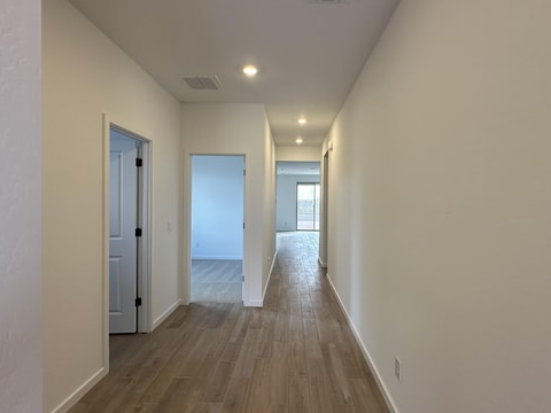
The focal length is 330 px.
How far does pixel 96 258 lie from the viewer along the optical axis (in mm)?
2549

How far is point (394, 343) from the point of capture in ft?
6.86

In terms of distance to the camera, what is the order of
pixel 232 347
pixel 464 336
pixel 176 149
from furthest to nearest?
pixel 176 149, pixel 232 347, pixel 464 336

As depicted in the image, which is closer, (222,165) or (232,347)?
(232,347)

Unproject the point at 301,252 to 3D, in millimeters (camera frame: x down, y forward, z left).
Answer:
(1288, 9117, -731)

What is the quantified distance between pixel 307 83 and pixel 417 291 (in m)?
2.58

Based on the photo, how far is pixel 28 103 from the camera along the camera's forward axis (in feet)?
2.33

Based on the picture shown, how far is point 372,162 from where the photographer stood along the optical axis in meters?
2.69

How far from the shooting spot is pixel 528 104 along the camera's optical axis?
2.83ft

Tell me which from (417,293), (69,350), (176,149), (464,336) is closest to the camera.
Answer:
(464,336)

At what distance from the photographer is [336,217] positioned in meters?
4.80

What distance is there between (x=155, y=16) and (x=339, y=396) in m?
2.96

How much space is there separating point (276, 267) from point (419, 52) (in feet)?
18.9

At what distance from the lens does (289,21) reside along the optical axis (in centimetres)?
229

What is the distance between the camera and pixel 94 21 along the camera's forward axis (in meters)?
2.38

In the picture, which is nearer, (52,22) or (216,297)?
(52,22)

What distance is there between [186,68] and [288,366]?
2870mm

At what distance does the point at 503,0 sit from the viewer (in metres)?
0.98

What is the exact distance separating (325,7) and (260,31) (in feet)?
1.81

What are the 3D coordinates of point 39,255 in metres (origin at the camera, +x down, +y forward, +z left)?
(0.11, 0.78, 0.54)

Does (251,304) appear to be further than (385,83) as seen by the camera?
Yes

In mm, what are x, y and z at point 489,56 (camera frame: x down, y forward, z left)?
(-494, 1058, -707)

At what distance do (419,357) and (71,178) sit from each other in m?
2.37
